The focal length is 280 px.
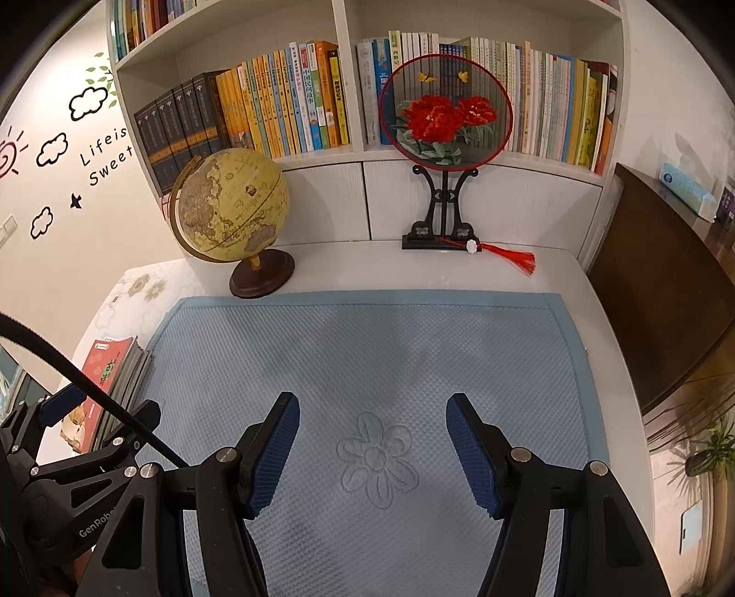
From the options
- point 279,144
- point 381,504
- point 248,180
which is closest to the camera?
point 381,504

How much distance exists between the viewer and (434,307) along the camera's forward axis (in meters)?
0.418

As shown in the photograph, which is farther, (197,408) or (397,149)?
(397,149)

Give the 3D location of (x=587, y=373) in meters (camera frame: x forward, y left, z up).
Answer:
(0.313, -0.308, -0.069)

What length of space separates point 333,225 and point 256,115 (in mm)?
284

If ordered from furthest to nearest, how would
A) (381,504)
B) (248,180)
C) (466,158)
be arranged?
(466,158) → (248,180) → (381,504)

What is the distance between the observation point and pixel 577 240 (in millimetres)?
479

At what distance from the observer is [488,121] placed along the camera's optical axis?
31.8 centimetres

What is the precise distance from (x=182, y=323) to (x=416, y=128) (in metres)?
0.531

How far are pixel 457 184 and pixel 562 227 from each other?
25.5 cm

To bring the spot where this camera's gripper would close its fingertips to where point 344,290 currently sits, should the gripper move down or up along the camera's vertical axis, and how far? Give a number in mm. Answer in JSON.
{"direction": "up", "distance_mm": 94}

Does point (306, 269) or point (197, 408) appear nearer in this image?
point (197, 408)

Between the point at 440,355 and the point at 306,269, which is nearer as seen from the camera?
the point at 440,355

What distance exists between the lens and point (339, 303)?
439 mm

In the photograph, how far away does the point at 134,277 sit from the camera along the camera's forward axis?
0.619m

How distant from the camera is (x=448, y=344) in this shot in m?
0.373

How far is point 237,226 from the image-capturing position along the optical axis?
0.345 metres

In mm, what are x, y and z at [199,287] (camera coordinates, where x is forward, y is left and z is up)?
(529, 372, 81)

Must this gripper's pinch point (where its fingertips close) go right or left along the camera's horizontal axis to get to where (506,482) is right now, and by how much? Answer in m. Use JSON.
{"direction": "right", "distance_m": 0.038}

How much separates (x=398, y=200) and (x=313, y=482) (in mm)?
469

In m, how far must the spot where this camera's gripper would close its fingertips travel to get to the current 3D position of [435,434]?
0.201

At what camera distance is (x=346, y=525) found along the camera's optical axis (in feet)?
0.788

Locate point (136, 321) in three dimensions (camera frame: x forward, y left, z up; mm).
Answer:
(487, 543, 8)

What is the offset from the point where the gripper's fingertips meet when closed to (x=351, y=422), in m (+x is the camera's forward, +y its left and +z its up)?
(0.187, 0.024, -0.078)

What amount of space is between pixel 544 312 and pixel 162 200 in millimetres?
810

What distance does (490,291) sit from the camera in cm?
43.3

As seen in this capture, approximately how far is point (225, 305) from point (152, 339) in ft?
0.587
